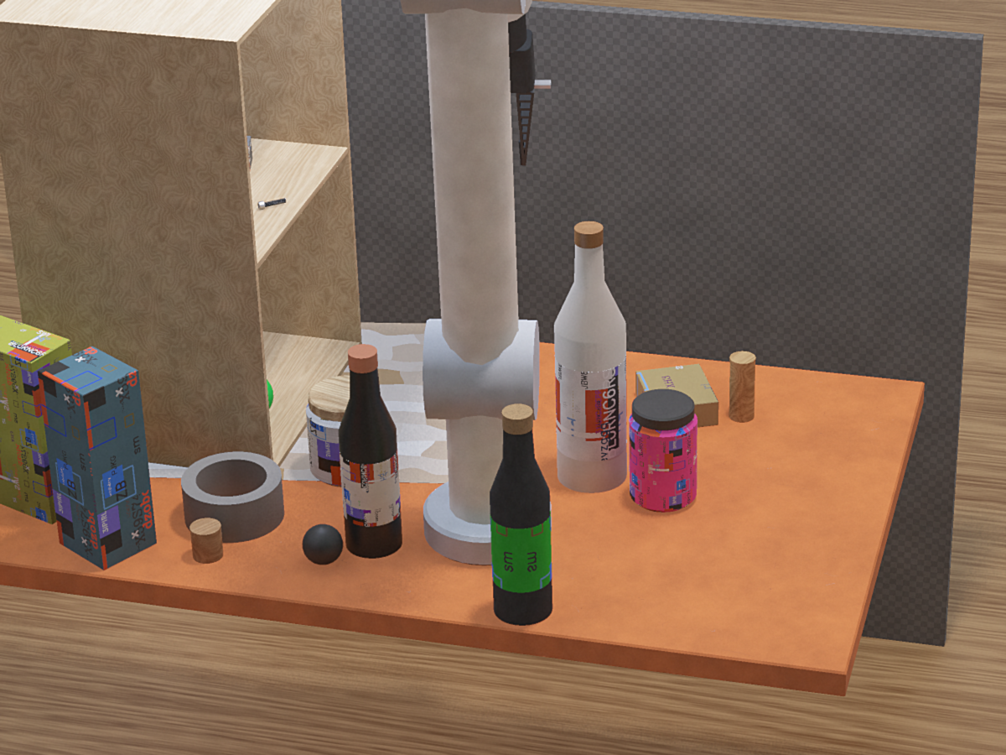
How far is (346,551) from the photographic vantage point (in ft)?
9.462

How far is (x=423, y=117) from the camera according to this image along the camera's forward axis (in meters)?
3.564

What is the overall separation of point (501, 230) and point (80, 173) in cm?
49.3

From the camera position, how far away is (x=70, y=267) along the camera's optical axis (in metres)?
2.952

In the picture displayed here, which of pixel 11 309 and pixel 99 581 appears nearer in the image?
pixel 99 581

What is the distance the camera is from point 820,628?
273.8 cm

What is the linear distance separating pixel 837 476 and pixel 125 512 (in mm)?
768

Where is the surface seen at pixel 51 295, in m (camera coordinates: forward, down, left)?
(2.977, -0.089, 0.489)

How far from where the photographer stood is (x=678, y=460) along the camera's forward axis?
2.898 m

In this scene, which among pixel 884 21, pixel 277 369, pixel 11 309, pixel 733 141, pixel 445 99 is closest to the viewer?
pixel 445 99

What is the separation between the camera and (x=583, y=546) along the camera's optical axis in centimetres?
288.0

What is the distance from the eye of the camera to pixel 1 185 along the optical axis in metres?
5.117

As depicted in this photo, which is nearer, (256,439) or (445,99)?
(445,99)

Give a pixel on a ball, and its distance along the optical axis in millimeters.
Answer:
[322, 544], 2836 millimeters

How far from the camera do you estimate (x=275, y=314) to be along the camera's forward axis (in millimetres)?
3279

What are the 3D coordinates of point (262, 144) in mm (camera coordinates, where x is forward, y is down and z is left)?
(3154, -267, 276)

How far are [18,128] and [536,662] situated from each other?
1.215 meters

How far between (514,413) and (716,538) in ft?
1.095
